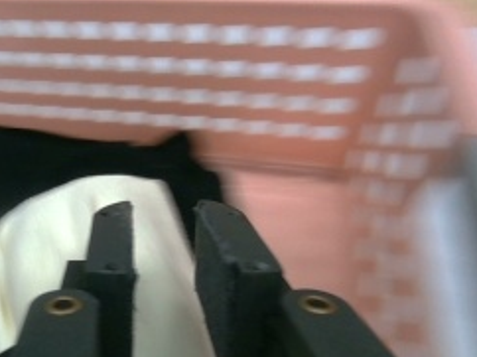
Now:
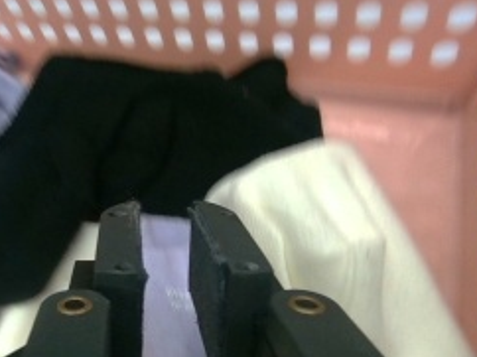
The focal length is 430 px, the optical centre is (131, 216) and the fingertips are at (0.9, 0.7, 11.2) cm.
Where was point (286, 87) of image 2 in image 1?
[192, 160]
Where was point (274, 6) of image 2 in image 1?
[184, 88]
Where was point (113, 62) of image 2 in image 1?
[42, 133]
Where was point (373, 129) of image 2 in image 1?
[269, 197]
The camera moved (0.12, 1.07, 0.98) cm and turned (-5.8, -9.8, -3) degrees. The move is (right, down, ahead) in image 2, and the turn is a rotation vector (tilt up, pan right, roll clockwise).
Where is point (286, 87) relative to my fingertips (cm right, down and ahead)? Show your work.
Match in image 1: (192, 160)
Lens distortion: small
Corrected for the turn = (192, 160) rotated by (5.8, 9.8, 3) degrees = (276, 117)
Parallax in y = 117 - 87 = 30 px
Pixels from centre = 117 - 216 = -99 px
Depth = (focal length × move down - pixels from centre × move ahead) / parallax = (430 × 1.07 - (-99) × 0.98) / 30 = (460.1 - (-97.02)) / 30 = 557.12 / 30 = 18.6 cm
Right of the camera = (x - centre x) × depth / focal length = (286 - 131) × 18.6 / 430 = 6.7 cm
Down from the camera = (y - centre y) × depth / focal length = (87 - 216) × 18.6 / 430 = -5.6 cm
From the fingertips = (right, down, depth) - fingertips = (6.7, -5.6, 18.6) - (0.9, 0.7, 11.2) = (5.8, -6.3, 7.4) cm
Between the fingers? no
